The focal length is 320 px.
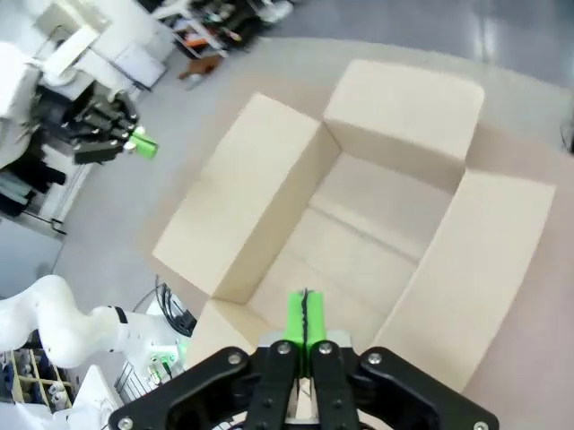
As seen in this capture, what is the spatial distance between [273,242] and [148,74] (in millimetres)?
3601

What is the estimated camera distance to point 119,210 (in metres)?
2.66

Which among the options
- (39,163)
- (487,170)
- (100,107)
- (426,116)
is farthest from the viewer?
(39,163)

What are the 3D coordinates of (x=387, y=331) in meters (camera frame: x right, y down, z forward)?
(0.117, 0.127, 0.346)

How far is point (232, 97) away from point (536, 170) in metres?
0.77

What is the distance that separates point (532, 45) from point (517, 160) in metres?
1.71

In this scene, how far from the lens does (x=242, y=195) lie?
51.1cm

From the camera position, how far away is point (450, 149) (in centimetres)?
37.4

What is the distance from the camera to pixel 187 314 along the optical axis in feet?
2.61

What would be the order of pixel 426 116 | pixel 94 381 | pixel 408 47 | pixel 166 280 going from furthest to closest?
pixel 408 47 → pixel 94 381 → pixel 166 280 → pixel 426 116

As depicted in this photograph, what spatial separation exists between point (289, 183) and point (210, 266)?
0.19 metres

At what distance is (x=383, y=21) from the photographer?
6.327ft

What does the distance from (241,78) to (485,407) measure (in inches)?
37.88

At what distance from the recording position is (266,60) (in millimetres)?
2390

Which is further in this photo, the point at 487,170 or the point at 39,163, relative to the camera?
the point at 39,163

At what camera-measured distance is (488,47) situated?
1439mm

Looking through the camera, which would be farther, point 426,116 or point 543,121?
point 543,121

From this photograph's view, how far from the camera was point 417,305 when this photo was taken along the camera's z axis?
0.33m

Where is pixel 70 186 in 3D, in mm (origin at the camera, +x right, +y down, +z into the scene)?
(-2630, -443, 3253)

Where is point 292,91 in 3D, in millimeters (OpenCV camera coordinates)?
(14, -320, 734)

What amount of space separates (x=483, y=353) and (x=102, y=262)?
115.51 inches

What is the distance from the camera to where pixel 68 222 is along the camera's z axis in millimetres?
3305

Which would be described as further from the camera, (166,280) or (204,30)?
(204,30)
